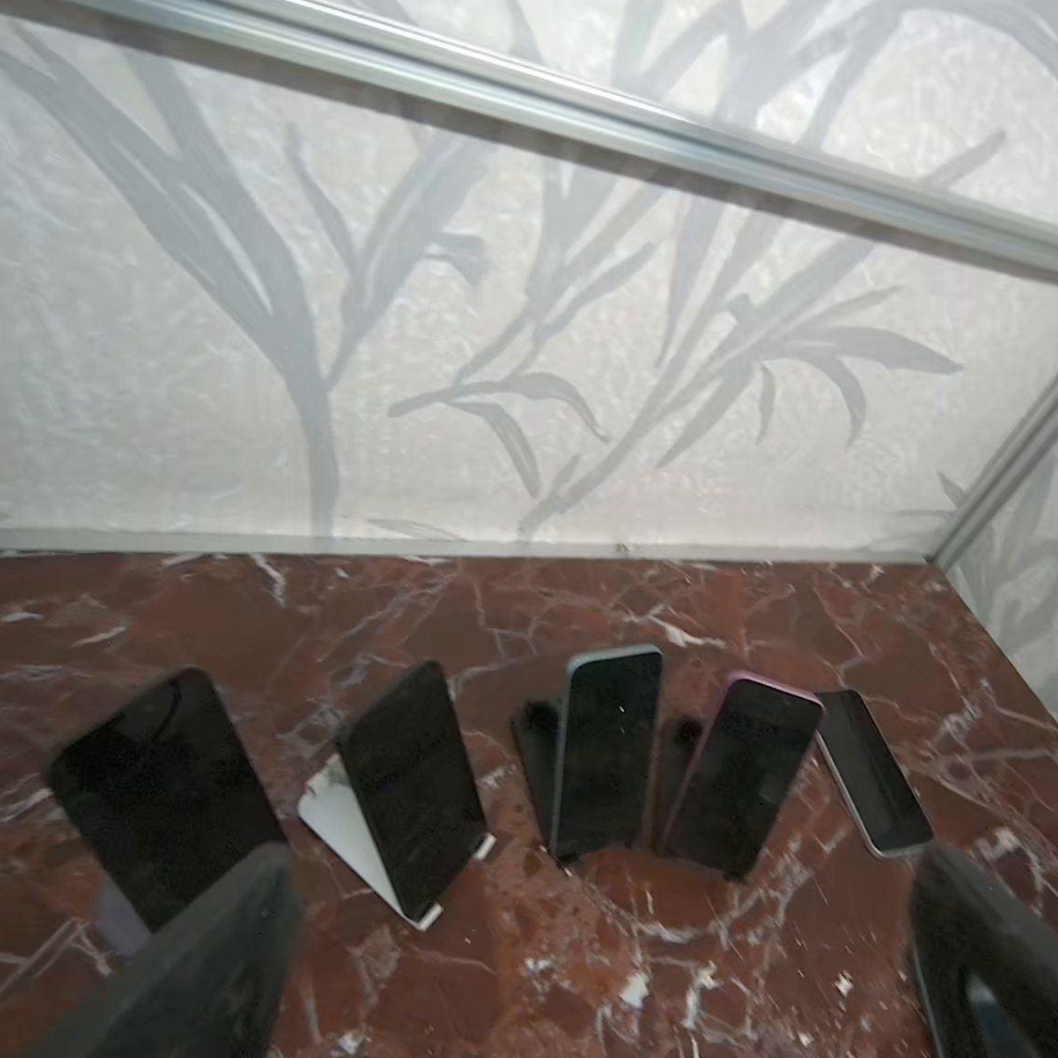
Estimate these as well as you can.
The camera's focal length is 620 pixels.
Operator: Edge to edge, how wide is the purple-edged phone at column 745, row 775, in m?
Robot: 0.074
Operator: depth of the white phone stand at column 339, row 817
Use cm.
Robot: 41.8
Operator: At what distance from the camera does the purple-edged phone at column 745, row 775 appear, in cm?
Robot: 43.4
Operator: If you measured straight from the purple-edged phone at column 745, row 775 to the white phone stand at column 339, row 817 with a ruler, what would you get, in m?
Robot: 0.278
